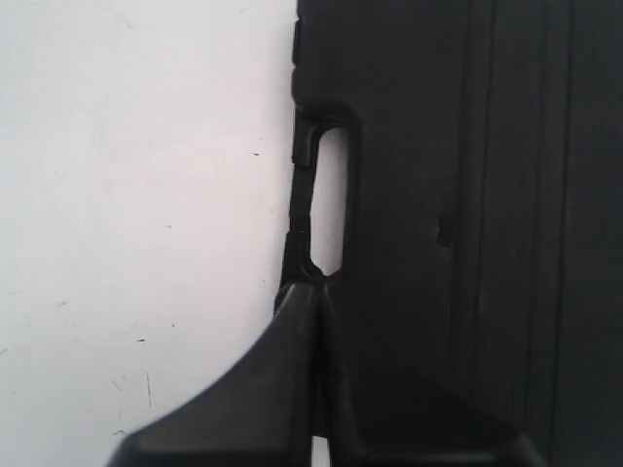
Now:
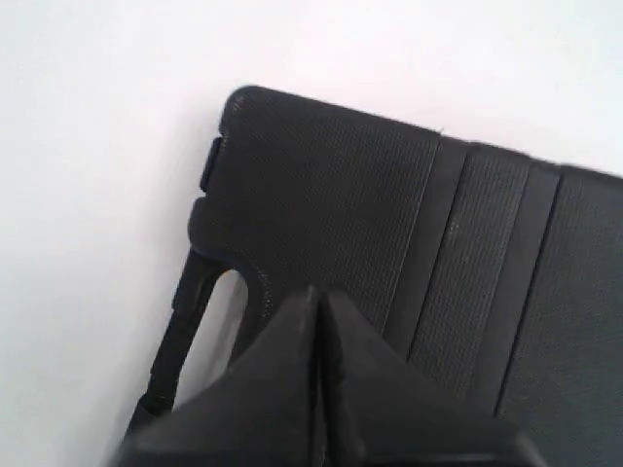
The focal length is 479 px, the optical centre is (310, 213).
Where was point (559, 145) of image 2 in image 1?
out of view
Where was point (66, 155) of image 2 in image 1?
out of view
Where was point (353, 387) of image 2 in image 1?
on the gripper
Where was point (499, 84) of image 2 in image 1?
out of view
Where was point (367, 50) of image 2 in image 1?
out of view
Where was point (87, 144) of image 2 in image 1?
out of view
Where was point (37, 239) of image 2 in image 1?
out of view
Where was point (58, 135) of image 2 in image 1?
out of view
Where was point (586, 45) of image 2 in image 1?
out of view
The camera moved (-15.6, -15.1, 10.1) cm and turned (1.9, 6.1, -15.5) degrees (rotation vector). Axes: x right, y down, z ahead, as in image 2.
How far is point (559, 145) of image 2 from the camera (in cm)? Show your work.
Match in image 1: out of view, so can't triangulate
Depth ≈ 25.3 cm
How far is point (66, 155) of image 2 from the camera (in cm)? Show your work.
Match in image 1: out of view, so can't triangulate
Depth ≈ 28.3 cm
